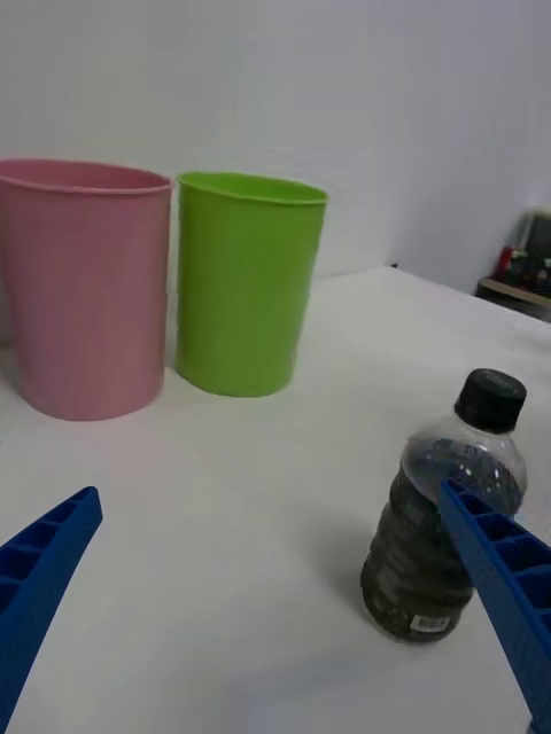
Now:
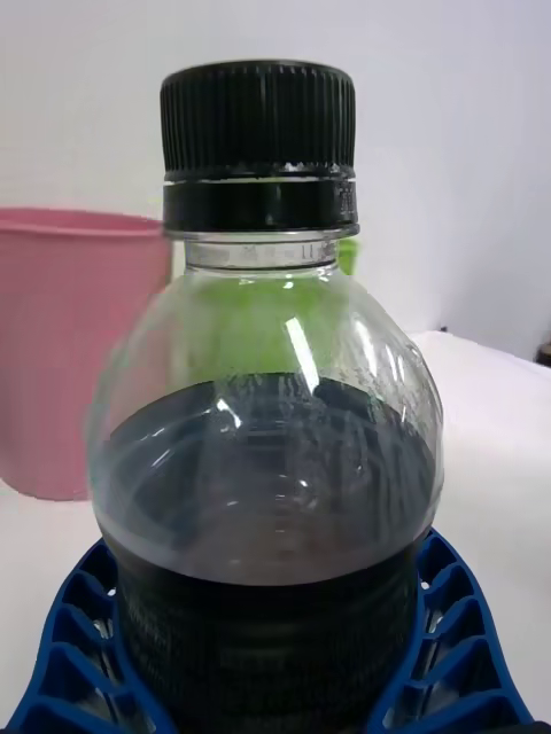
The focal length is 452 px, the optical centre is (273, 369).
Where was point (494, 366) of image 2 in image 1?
[438, 299]
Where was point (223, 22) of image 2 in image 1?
out of view
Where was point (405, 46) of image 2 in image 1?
out of view
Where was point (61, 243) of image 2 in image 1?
[88, 201]
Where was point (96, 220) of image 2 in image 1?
[92, 171]
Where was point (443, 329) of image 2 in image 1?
[394, 265]
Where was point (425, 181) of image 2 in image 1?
[381, 125]
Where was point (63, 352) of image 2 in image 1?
[89, 294]
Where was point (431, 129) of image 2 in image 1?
[387, 73]
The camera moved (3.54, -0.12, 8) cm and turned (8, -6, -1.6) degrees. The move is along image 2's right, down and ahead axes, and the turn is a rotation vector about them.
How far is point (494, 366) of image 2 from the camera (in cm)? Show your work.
In image 1: (438, 299)
Lens distortion: small
Without the rotation = (438, 299) rotated by (-8, 6, 1.6) degrees = (493, 366)
Parallax in x = 493 - 494 = -1 px, too small to triangulate
Depth by eye ≈ 83.9 cm
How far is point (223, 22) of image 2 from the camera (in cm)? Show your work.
In image 1: out of view, so can't triangulate
Depth by eye ≈ 49.1 cm
